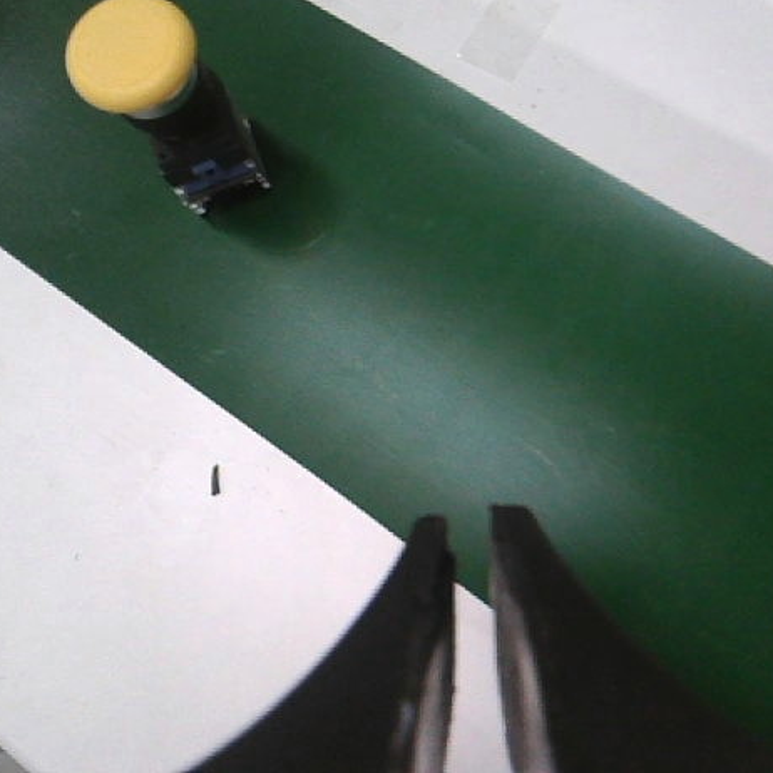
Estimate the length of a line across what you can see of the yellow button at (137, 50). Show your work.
Physical size ≈ 3.6 cm
Edge pixels: (67, 68), (195, 36)
Size in the image = sqrt((195 - 67)^2 + (68 - 36)^2) = 132 px
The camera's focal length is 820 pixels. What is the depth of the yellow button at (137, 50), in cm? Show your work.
Depth = focal length * physical size / size in the image = 820 * 3.6 / 132 = 22.4 cm
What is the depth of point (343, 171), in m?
0.31
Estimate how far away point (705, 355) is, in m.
0.28
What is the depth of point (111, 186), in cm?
31.6
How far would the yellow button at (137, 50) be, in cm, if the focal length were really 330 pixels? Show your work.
Depth = focal length * physical size / size in the image = 330 * 3.6 / 132 = 9.0 cm
